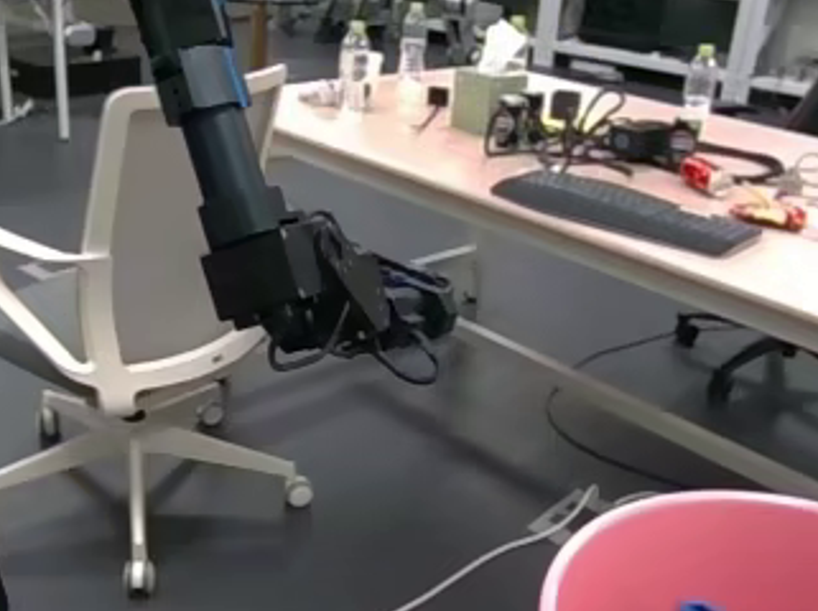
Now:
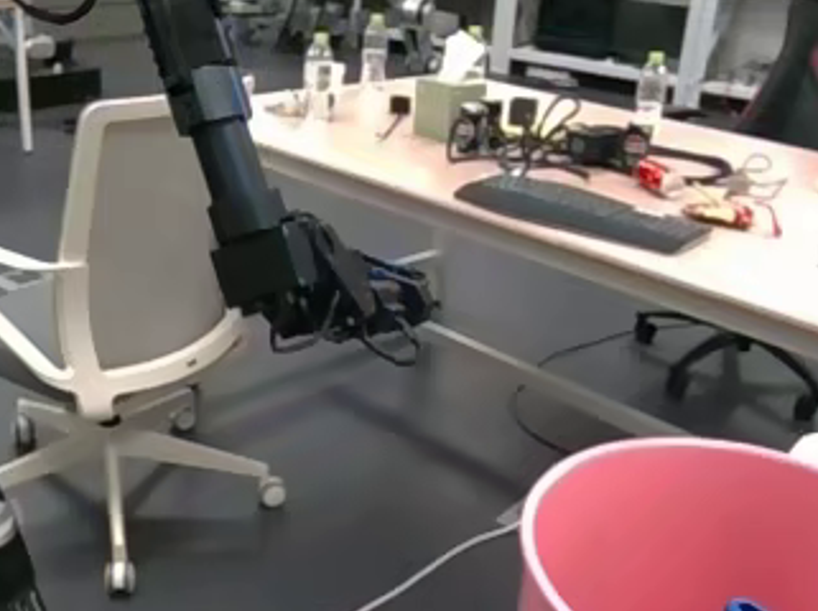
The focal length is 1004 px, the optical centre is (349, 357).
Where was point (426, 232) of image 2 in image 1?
[461, 228]
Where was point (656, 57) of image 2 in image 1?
[705, 50]
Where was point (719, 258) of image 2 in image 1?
[768, 261]
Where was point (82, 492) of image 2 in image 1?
[105, 487]
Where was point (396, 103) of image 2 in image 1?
[434, 94]
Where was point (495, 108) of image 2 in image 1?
[536, 101]
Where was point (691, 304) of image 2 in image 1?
[736, 308]
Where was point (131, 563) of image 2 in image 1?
[150, 563]
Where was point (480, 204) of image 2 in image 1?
[517, 201]
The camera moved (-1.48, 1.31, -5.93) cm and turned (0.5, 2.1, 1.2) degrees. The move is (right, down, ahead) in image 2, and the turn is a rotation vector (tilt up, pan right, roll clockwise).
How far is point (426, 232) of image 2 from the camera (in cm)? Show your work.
Match in image 1: (461, 228)
Lens distortion: small
Corrected for the turn = (461, 228) rotated by (-0.5, -2.1, -1.2) degrees = (421, 235)
Shift in x = 421 - 426 = -5 px, too small to triangulate
Depth by eye ≈ 386.8 cm
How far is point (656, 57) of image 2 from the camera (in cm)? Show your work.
Match in image 1: (705, 50)
Lens distortion: small
Corrected for the turn = (705, 50) rotated by (-0.5, -2.1, -1.2) degrees = (657, 56)
Shift in x = 657 - 656 = 1 px, too small to triangulate
Depth by eye ≈ 229.8 cm
